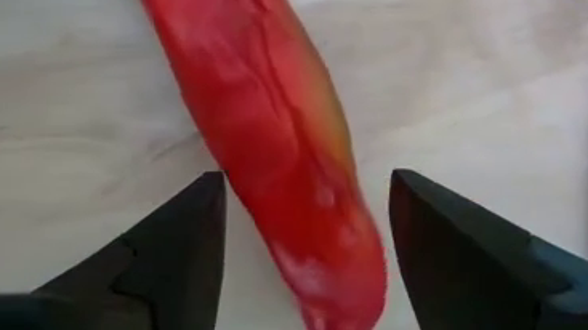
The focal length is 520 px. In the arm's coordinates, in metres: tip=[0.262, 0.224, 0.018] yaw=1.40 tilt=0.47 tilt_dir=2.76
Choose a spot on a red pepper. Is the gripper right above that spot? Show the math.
Red pepper: pixel (241, 66)
Spot straight below the gripper: (307, 195)
Error right in the image ≈ -0.014 m
Error up in the image ≈ 0.025 m
Image right, in the arm's axes = (cos(yaw), sin(yaw)) = (cos(1.40), sin(1.40)) = (0.170, 0.985)
Image up, in the arm's axes = (-sin(yaw), cos(yaw)) = (-0.985, 0.170)
Move = error right × image right + error up × image up = -0.014 × (0.170, 0.985) + 0.025 × (-0.985, 0.170) = (-0.027, -0.010) m
Goal = tip + move = (0.262, 0.224) + (-0.027, -0.010) = (0.235, 0.214) m
Distance to move = √((-0.027)² + (-0.010)²) = 0.029 m
Lined up (within 0.02 m)? 0.029 ≥ 0.02, so no
